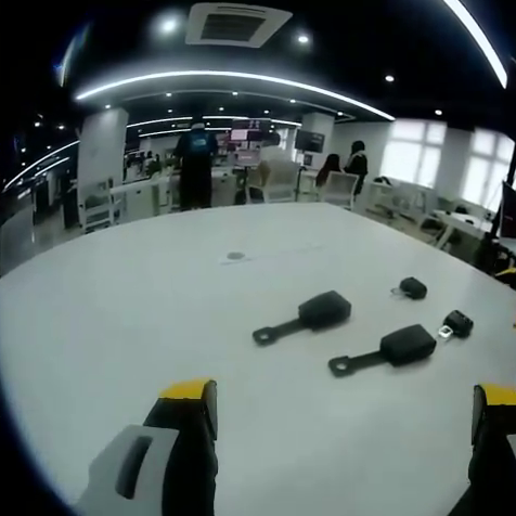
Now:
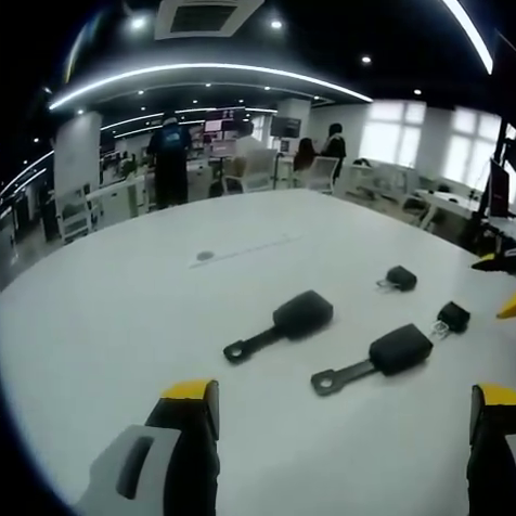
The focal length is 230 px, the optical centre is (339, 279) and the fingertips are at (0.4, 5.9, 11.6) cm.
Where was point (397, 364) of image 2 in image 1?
[405, 357]
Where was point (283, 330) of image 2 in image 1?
[306, 322]
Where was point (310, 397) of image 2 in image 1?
[326, 377]
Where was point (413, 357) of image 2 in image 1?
[419, 352]
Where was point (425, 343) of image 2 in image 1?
[430, 341]
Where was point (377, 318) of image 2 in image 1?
[389, 319]
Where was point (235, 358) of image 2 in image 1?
[263, 340]
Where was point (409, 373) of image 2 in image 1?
[415, 365]
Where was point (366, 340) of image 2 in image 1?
[378, 335]
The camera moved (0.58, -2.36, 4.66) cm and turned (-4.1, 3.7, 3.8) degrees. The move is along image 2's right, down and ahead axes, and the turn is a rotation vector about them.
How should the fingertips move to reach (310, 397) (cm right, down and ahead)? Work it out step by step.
Same point in image 1: (326, 377)
Lens distortion: too large to triangulate
Estimated depth ≈ 22.1 cm
Right of the camera ≈ -3.1 cm
Down from the camera ≈ 12.5 cm
From the fingertips = (right, down, depth) − fingertips = (-3.1, 12.5, 22.1) − (0.4, 5.9, 11.6) = (-3.5, 6.6, 10.5) cm
Is that point where the fingertips would close? no
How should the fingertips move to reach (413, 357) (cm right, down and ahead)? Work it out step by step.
Same point in image 1: (419, 352)
Lens distortion: small
Without the rotation = (419, 352) rotated by (4.1, -3.7, -3.8) degrees = (405, 328)
Disparity in y = 328 − 357 = -29 px
Pixels from centre = 328 − 279 = 49 px
Depth = (focal length × move down − pixels from centre × move ahead) / disparity = (230 × (-2.36) − 49 × 4.66) / (-29) = (-542.8 − 228.34) / (-29) = -771.14 / (-29) = 26.6 cm
Right of the camera ≈ 9.2 cm
Down from the camera ≈ 9.7 cm
From the fingertips = (right, down, depth) − fingertips = (9.2, 9.7, 26.6) − (0.4, 5.9, 11.6) = (8.8, 3.8, 15.0) cm
Is that point where the fingertips would close? no
